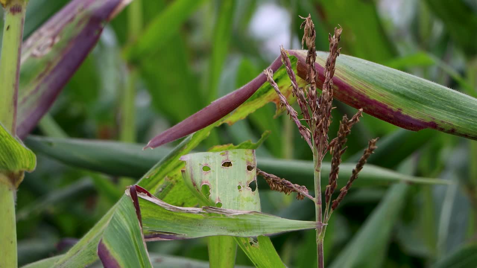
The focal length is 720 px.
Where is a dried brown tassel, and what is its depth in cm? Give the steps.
Position in the image: (328, 92)
Edge pixels: (323, 153), (335, 27)
Size in the image = √((335 − 323)² + (153 − 27)²) = 127 px
Real size ≈ 13.5 cm
Depth = focal length × real size / size in the image = 720 × 13.5 / 127 = 76.5 cm
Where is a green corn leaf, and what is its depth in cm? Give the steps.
Position in the image: (146, 159)
Edge pixels: (28, 145), (446, 182)
Size in the image = √((446 − 28)² + (182 − 145)²) = 420 px
Real size ≈ 69.5 cm
Depth = focal length × real size / size in the image = 720 × 69.5 / 420 = 119.1 cm
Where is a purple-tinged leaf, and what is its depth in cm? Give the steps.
Position in the image: (212, 111)
Edge pixels: (144, 147), (281, 64)
Size in the image = √((281 − 144)² + (147 − 64)²) = 160 px
Real size ≈ 19.6 cm
Depth = focal length × real size / size in the image = 720 × 19.6 / 160 = 88.2 cm
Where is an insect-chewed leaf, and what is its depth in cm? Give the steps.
Position in the image: (207, 222)
Edge pixels: (141, 217), (320, 225)
Size in the image = √((320 − 141)² + (225 − 217)²) = 179 px
Real size ≈ 20.1 cm
Depth = focal length × real size / size in the image = 720 × 20.1 / 179 = 80.8 cm
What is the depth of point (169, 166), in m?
0.936
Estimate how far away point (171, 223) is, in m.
0.831
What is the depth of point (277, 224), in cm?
77.8
